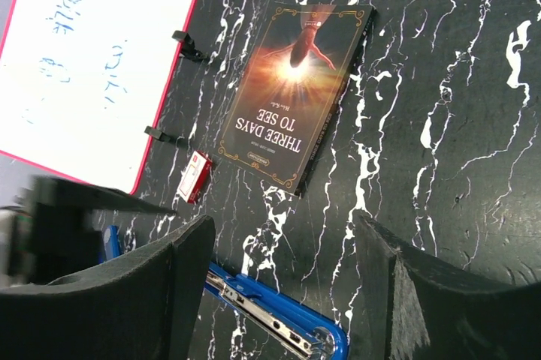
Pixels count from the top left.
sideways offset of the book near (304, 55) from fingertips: Right: 1.7 centimetres.
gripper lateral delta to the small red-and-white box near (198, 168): Left: 13.2 centimetres.
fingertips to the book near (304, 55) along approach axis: 26.6 centimetres.
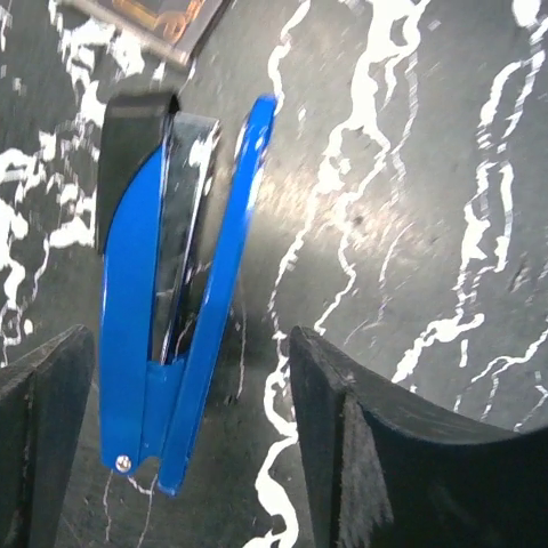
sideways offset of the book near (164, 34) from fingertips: Left: 1.0 centimetres.
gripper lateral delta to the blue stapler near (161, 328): Left: 1.2 centimetres.
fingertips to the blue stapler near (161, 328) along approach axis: 2.7 centimetres.
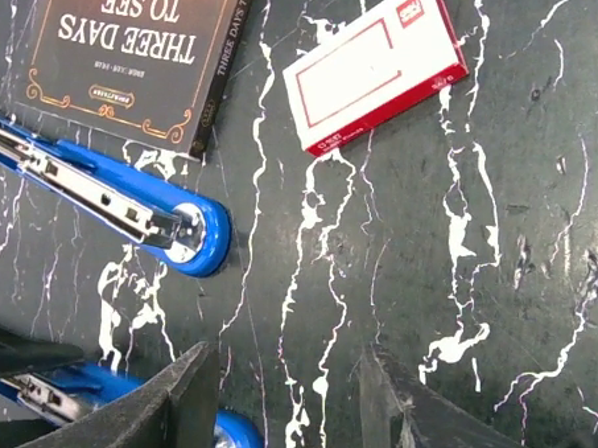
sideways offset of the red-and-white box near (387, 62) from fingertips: Right: 3.6 centimetres.
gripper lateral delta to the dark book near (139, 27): Left: 8.3 centimetres.
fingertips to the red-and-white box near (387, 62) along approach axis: 11.7 centimetres.
